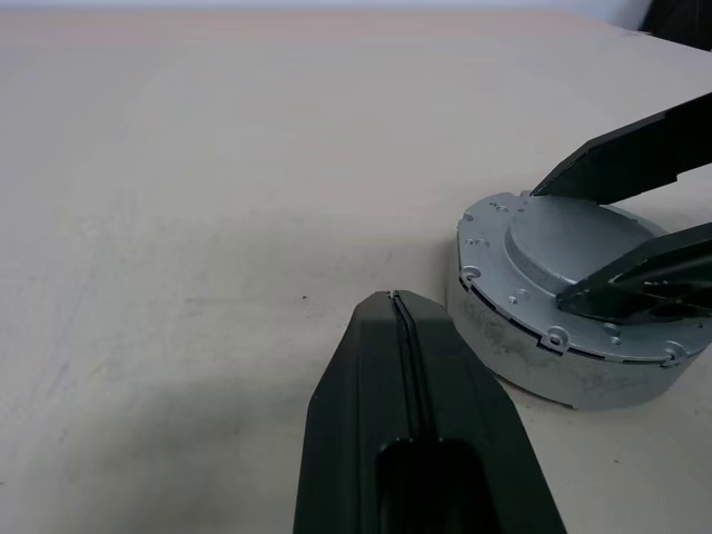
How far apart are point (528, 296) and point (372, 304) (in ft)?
0.25

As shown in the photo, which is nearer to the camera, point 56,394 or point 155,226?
point 56,394

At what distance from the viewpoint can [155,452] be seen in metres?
0.12

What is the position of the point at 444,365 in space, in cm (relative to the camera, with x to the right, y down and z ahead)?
(1.4, 1.5, 6.6)

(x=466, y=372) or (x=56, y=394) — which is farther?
(x=56, y=394)

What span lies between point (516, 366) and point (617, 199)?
87mm

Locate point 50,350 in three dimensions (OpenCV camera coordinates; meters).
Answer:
(-0.105, 0.028, 0.148)

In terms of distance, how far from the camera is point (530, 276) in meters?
0.14

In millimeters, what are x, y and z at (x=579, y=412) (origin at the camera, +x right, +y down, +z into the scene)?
(76, 48, 143)

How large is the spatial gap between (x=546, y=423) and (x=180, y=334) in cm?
13.0

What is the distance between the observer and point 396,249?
0.20 meters

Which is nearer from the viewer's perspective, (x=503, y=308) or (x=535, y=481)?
(x=535, y=481)

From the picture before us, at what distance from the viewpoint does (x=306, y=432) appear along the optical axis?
0.199ft

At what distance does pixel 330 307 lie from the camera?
172 millimetres

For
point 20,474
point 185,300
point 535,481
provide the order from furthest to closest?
point 185,300 → point 20,474 → point 535,481

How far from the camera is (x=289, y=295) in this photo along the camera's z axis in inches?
6.89

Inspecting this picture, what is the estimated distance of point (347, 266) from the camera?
19.1 centimetres

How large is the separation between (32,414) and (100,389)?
0.063 feet

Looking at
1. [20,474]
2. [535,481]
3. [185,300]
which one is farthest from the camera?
[185,300]

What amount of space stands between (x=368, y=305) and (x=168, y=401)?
0.09 metres

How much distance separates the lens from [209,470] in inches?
4.77

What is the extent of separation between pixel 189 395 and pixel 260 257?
0.233 ft

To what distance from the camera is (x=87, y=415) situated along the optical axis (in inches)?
5.17
